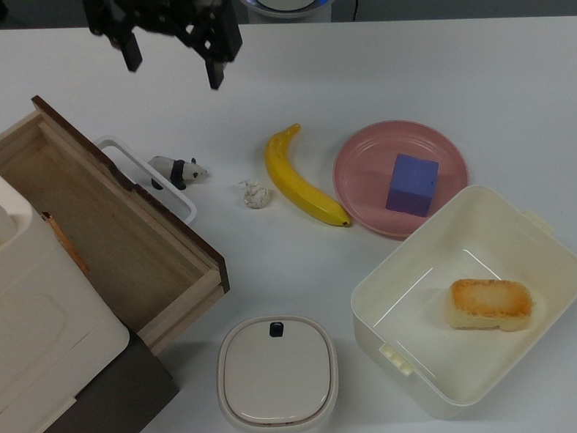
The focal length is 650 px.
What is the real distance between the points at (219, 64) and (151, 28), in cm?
7.0
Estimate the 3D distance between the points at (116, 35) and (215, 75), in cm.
10.2
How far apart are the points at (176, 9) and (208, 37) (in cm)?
5.0
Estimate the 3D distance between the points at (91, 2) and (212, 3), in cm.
12.3
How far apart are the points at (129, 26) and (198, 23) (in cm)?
6.5
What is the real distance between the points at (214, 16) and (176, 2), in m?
0.037
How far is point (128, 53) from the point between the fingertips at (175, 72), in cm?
4.9
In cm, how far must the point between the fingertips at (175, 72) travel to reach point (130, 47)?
5.0
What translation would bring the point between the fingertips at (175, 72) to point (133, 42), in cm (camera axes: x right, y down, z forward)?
-3.9, -2.8, -1.4
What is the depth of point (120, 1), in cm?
60.5
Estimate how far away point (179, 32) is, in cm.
60.9
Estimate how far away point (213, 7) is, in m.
0.584
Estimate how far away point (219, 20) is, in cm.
59.0
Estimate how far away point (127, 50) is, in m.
0.664
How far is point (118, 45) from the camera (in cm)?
66.4
